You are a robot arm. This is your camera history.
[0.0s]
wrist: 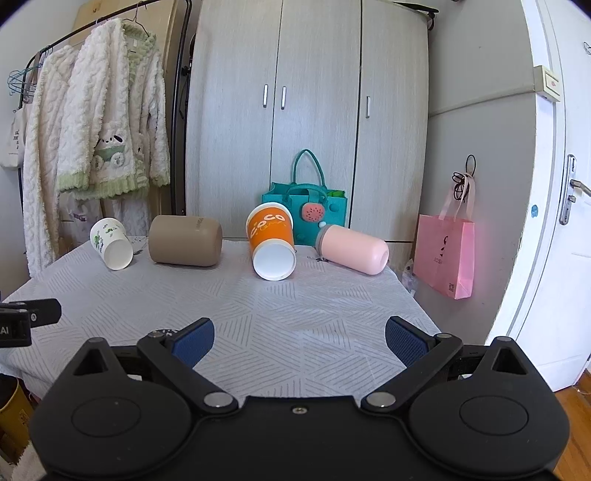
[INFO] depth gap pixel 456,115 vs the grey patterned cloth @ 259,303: 54.9cm
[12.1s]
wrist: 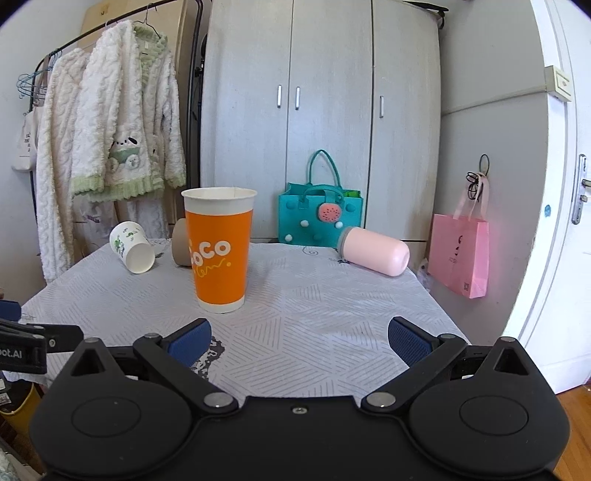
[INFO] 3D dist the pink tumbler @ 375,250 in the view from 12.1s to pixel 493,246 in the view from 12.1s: 62.9cm
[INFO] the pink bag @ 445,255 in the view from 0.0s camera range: 87.8cm
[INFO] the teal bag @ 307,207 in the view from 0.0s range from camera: 92.1cm
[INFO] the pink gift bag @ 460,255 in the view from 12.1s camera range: 86.0cm
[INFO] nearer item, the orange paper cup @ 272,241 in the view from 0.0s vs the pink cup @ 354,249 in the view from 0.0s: The orange paper cup
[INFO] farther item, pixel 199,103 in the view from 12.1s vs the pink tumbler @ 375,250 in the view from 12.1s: Pixel 199,103 in the view from 12.1s
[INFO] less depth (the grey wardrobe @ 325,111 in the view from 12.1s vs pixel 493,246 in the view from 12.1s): Pixel 493,246 in the view from 12.1s
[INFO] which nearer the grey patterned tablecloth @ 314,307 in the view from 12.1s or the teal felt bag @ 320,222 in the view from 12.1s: The grey patterned tablecloth
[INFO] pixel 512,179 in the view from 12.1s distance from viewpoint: 65.1cm
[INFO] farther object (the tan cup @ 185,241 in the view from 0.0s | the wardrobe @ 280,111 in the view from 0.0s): The wardrobe
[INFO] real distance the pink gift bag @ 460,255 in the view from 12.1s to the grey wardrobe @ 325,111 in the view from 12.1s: 76.1cm
